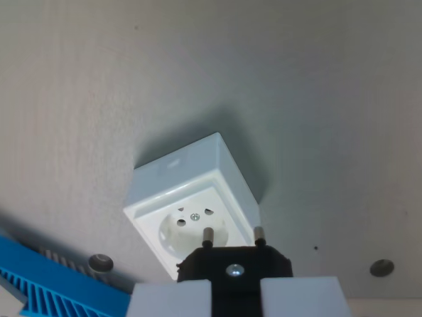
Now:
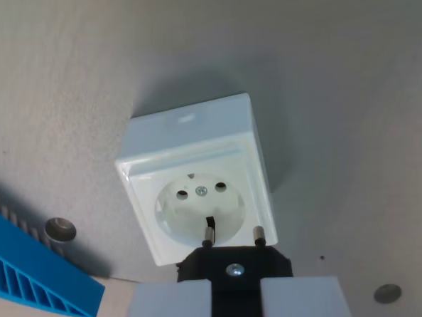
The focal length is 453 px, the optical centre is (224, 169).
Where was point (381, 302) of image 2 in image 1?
[377, 276]
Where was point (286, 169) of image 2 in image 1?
[265, 184]
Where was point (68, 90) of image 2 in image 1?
[83, 158]
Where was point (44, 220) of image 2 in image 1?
[87, 258]
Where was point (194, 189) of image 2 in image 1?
[189, 217]
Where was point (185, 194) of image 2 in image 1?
[184, 221]
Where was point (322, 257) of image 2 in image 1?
[316, 248]
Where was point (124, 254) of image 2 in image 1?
[154, 274]
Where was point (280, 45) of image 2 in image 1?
[233, 93]
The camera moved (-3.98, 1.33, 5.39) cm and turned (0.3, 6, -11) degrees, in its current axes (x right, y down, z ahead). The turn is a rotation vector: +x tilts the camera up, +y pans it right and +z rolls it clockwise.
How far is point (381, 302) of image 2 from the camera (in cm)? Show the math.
In image 1: (377, 276)
Lens distortion: small
Corrected for the turn = (377, 276) rotated by (-0.3, -6, 11) degrees = (304, 298)
Shift in x = 304 − 381 = -77 px
Pixels from centre = 304 − 224 = 80 px
Depth = (focal length × move right − pixels from centre × move ahead) ÷ shift = (453 × (-3.98) − 80 × 5.39) ÷ (-77) = (-1802.94 − 431.2) ÷ (-77) = -2234.14 ÷ (-77) = 29.0 cm
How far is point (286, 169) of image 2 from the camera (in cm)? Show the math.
In image 1: (265, 184)
Lens distortion: small
Corrected for the turn = (265, 184) rotated by (-0.3, -6, 11) degrees = (214, 189)
Shift in x = 214 − 286 = -72 px
Pixels from centre = 214 − 224 = -10 px
Depth = (focal length × move right − pixels from centre × move ahead) ÷ shift = (453 × (-3.98) − (-10) × 5.39) ÷ (-72) = (-1802.94 − (-53.9)) ÷ (-72) = -1749.04 ÷ (-72) = 24.3 cm
